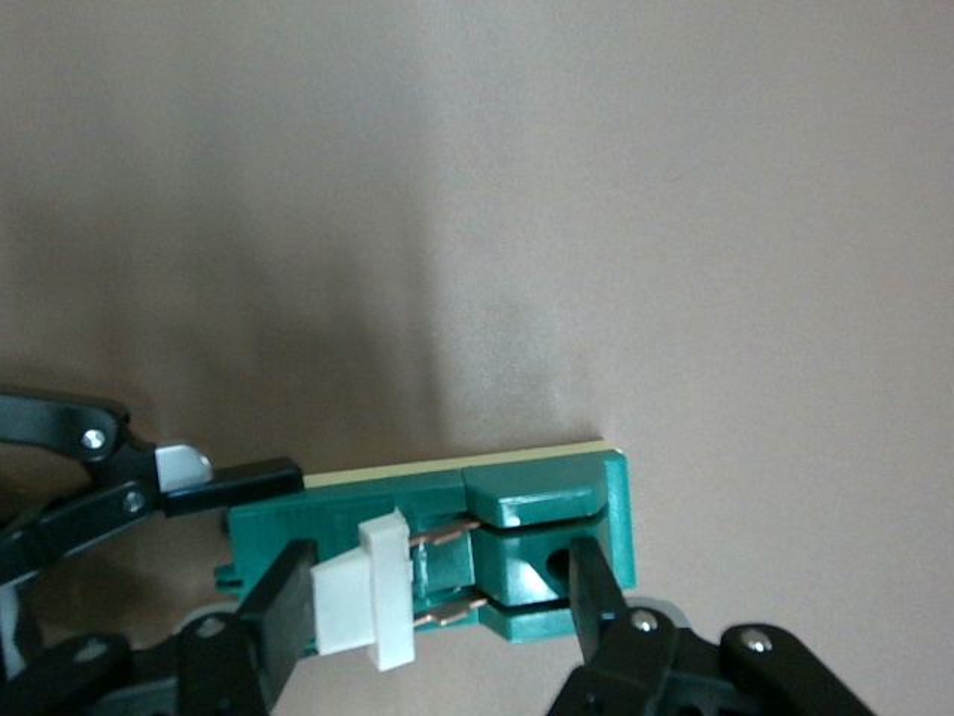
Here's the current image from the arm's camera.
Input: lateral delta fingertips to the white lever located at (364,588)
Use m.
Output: 0.019 metres to the left
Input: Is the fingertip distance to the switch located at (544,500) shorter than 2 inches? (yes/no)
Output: yes
